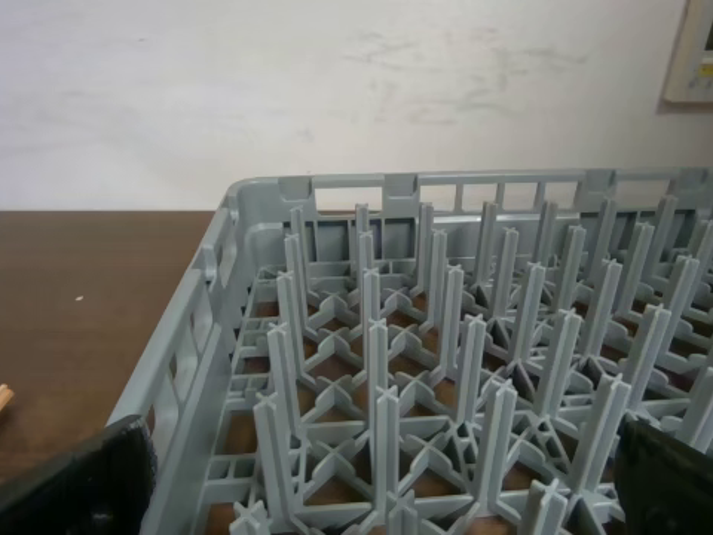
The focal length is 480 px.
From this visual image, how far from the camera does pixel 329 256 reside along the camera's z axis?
461mm

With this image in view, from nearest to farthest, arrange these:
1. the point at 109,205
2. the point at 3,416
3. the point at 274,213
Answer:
the point at 3,416 < the point at 274,213 < the point at 109,205

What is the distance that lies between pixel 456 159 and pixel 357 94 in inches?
5.68

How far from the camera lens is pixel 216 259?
0.323 meters

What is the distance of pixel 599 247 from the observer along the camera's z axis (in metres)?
0.431

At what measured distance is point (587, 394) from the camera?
0.324m

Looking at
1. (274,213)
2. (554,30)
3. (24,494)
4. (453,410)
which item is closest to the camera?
(24,494)

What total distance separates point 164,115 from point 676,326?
0.574 meters

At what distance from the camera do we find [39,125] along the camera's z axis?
59.2 centimetres

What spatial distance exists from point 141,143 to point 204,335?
0.399 m

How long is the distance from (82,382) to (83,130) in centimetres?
36.3

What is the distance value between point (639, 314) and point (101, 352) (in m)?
0.443

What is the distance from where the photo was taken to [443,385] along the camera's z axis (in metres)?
0.333

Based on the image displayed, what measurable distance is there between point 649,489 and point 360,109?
0.537 metres

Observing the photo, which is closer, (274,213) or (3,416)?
(3,416)

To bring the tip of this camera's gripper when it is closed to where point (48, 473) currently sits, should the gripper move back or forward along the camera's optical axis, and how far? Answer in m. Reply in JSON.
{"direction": "back", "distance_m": 0.024}

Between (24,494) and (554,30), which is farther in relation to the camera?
(554,30)

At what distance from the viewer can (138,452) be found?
0.092m

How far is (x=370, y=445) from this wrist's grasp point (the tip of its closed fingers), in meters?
0.184

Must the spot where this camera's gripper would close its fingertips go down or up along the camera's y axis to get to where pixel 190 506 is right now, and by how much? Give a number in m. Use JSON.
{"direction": "down", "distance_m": 0.083}

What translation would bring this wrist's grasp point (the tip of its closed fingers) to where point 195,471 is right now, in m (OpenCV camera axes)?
(-0.087, 0.070, 0.155)

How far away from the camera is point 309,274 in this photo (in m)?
0.453

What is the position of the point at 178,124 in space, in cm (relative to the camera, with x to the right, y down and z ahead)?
(-21.1, -17.1, 58.4)

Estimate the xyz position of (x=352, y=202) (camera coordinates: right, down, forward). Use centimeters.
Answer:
(-0.4, -8.4, 63.2)

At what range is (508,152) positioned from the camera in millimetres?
585

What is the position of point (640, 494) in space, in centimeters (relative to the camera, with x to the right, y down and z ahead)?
(5.1, 4.1, 8.3)

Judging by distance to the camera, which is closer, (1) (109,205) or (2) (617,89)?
(2) (617,89)
